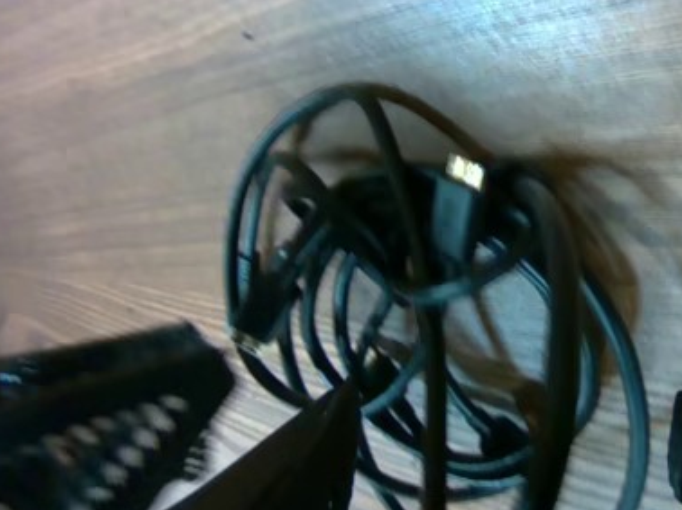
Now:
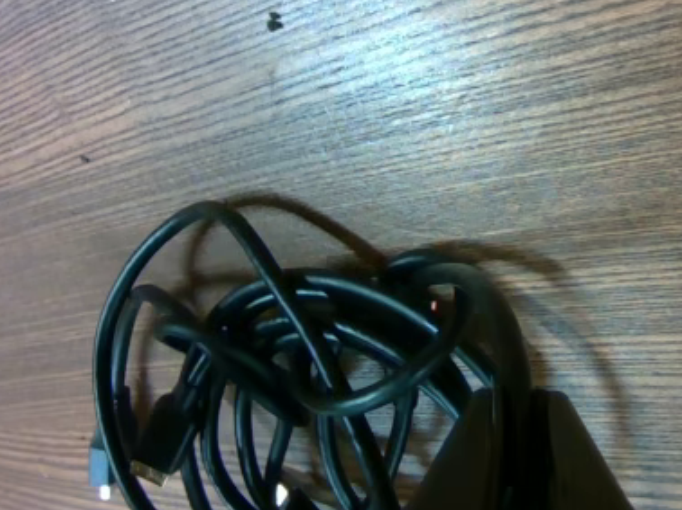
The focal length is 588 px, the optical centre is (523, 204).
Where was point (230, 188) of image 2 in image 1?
[385, 68]
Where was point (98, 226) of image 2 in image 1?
[256, 104]
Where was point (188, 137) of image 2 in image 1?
[349, 13]
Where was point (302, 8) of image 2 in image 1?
out of view
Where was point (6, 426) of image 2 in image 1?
[171, 287]
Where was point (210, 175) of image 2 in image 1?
[369, 54]
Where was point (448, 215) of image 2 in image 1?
[627, 105]
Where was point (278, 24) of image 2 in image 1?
out of view
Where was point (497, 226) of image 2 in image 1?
out of view
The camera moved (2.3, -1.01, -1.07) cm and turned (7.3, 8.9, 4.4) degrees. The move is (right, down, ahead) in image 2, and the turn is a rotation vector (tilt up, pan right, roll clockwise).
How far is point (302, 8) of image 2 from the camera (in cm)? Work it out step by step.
Match in image 1: out of view, so can't triangulate
Depth by eye ≈ 16.3 cm
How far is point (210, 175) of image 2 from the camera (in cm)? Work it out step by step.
Match in image 1: (369, 54)
Lens distortion: small
Without the rotation = (369, 54) rotated by (-7.3, -8.9, -4.4) degrees = (263, 142)
Parallax in x = 263 - 210 = 53 px
Pixels from centre = 263 - 523 = -260 px
Depth = (focal length × move right - pixels from centre × move ahead) / parallax = (588 × 2.3 - (-260) × (-1.07)) / 53 = (1352.4 - 278.2) / 53 = 1074.2 / 53 = 20.3 cm
